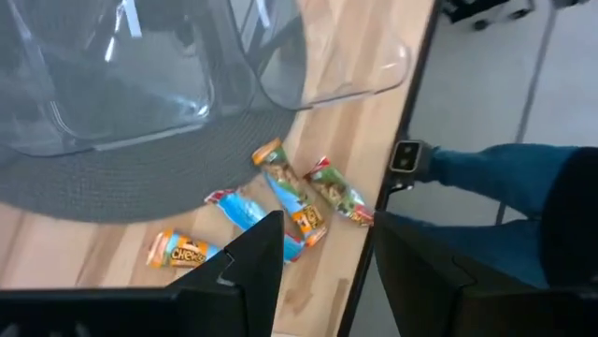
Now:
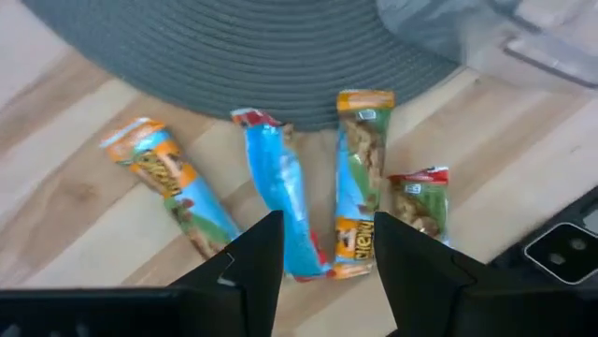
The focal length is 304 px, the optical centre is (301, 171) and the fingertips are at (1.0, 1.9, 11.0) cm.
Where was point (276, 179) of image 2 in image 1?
[249, 217]
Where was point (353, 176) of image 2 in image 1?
[285, 189]
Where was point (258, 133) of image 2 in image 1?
[225, 201]
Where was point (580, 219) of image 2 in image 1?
[405, 134]
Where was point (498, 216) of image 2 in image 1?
[369, 159]
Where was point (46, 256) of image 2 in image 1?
out of view
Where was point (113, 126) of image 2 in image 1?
[144, 249]
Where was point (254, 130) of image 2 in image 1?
[222, 201]
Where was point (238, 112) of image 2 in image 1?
[208, 197]
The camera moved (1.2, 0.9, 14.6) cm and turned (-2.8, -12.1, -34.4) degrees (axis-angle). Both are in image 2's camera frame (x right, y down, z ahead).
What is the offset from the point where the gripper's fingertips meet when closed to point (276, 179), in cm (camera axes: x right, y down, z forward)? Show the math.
Same point in image 1: (249, 217)
Lens distortion: small
Corrected for the turn = (249, 217) rotated by (2.8, 12.1, 34.4) degrees = (298, 184)
Disparity in x = 298 - 276 = 22 px
Pixels from centre = 298 - 301 = -3 px
Depth = (focal length · move right - pixels from centre · move ahead) / disparity = (304 · 1.2 - (-3) · 14.6) / 22 = (364.8 - (-43.8)) / 22 = 408.6 / 22 = 18.6 cm
Right of the camera = (x - centre x) · depth / focal length = (276 - 301) · 18.6 / 304 = -1.5 cm
Down from the camera = (y - centre y) · depth / focal length = (179 - 171) · 18.6 / 304 = 0.5 cm
Offset = (right, down, depth) - fingertips = (-1.5, 0.5, 18.6) - (1.0, 1.9, 11.0) = (-2.5, -1.4, 7.6) cm
If I closed now, would that point be between the fingertips? no
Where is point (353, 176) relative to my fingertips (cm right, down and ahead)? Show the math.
Same point in image 1: (285, 189)
Lens distortion: small, but the shift is too small to rely on once the turn is undone
Estimated depth ≈ 20.2 cm
Right of the camera = (x - centre x) · depth / focal length = (353 - 301) · 20.2 / 304 = 3.5 cm
Down from the camera = (y - centre y) · depth / focal length = (176 - 171) · 20.2 / 304 = 0.3 cm
Offset = (right, down, depth) - fingertips = (3.5, 0.3, 20.2) - (1.0, 1.9, 11.0) = (2.5, -1.6, 9.2) cm
If I closed now, would that point be between the fingertips? no
